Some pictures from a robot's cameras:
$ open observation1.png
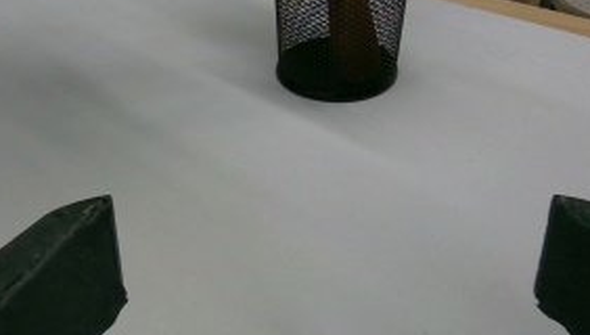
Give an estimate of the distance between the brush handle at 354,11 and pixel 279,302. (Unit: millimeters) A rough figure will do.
Around 165 mm.
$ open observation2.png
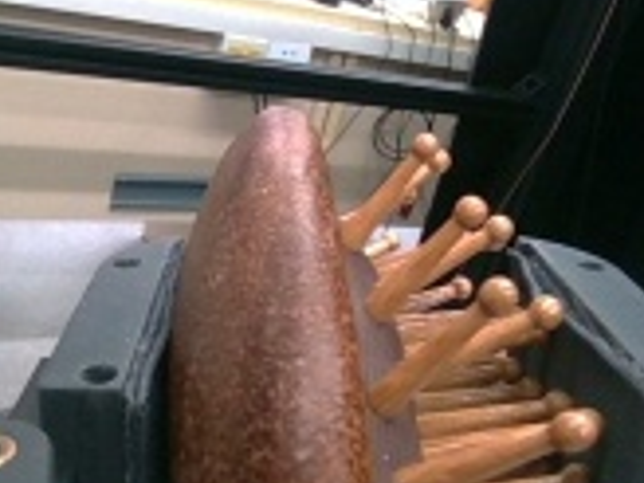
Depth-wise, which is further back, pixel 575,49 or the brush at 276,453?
Pixel 575,49, by depth.
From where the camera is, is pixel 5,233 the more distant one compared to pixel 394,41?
yes
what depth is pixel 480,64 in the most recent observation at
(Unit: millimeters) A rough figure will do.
Approximately 1325 mm.
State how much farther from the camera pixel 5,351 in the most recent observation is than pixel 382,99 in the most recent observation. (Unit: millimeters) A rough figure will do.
Pixel 5,351 in the most recent observation is farther by 355 mm.
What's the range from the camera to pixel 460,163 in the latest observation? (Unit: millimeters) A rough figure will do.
The depth is 1406 mm.
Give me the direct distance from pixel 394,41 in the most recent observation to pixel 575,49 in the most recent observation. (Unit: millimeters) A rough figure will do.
My estimate is 332 mm.
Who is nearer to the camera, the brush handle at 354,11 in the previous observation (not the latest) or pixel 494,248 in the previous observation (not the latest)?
Pixel 494,248 in the previous observation (not the latest), it seems.
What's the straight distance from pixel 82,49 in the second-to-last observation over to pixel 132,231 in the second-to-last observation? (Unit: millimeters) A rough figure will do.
Estimated: 214 mm.
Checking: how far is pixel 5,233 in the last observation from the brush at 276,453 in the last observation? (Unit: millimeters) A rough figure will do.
2009 mm
